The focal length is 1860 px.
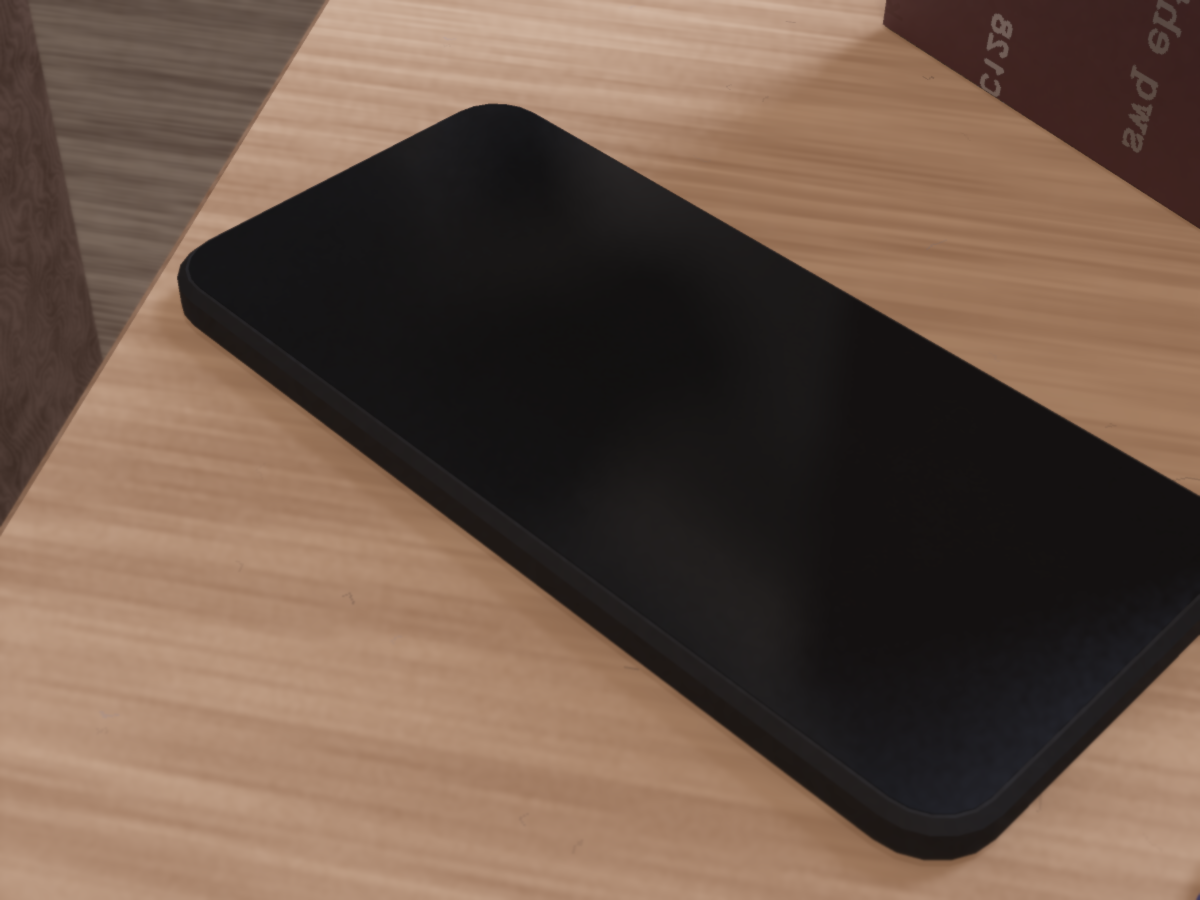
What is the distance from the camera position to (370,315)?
0.284 meters

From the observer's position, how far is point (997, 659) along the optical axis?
0.237m

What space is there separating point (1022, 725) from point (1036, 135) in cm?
14.6

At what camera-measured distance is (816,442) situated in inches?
10.46

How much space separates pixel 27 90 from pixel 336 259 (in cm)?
66.2

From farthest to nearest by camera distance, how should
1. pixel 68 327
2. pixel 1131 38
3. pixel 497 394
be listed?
pixel 68 327
pixel 1131 38
pixel 497 394

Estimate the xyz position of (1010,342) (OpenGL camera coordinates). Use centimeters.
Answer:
(6.6, 1.7, -29.6)

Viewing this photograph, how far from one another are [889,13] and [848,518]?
14.6cm

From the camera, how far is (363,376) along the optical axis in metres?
0.274

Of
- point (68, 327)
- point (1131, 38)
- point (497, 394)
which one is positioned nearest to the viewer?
point (497, 394)

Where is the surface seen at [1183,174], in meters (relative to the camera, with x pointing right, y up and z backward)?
(0.100, 0.047, -0.317)

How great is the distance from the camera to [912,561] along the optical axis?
0.817 ft

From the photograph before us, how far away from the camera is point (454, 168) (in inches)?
12.33

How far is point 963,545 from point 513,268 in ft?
0.284

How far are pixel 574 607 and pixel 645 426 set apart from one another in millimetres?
32

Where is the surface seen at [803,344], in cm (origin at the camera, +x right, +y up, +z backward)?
(3.1, 1.6, -28.2)

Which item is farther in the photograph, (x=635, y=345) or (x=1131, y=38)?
(x=1131, y=38)

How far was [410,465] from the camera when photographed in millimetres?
262

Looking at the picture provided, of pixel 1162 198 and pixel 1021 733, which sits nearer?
pixel 1021 733

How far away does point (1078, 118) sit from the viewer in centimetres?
33.2

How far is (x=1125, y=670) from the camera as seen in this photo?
236 mm

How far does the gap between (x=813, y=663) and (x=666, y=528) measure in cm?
3.0

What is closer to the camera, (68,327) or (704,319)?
(704,319)
